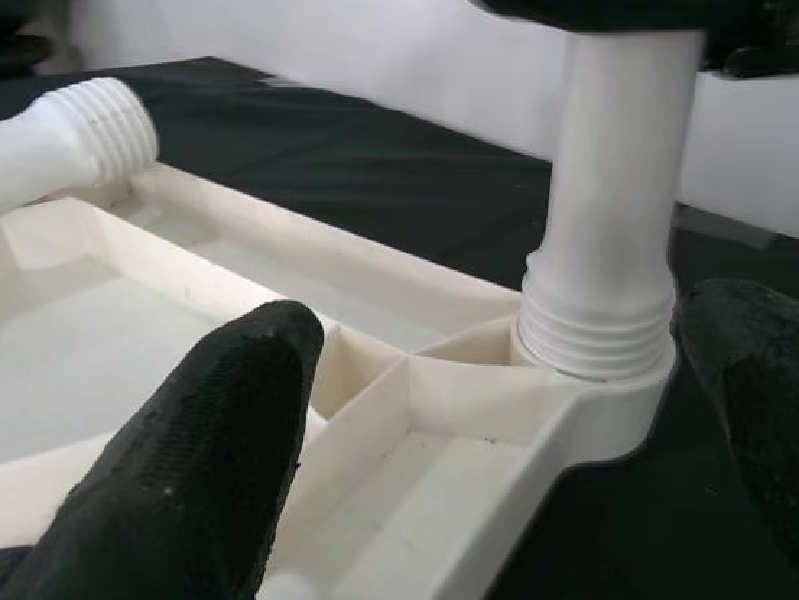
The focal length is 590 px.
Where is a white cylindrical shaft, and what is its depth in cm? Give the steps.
Position in the image: (598, 282)
Endpoints: (551, 195), (672, 208)
Size in pixels = sqrt((672 - 551)**2 + (208 - 195)**2) = 122 px
Actual size ~ 3.8 cm
Distance from the camera = focal length * actual size / size in pixels = 590 * 3.8 / 122 = 18.4 cm
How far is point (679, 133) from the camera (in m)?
0.17
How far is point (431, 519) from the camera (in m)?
0.18
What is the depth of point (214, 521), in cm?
6.3
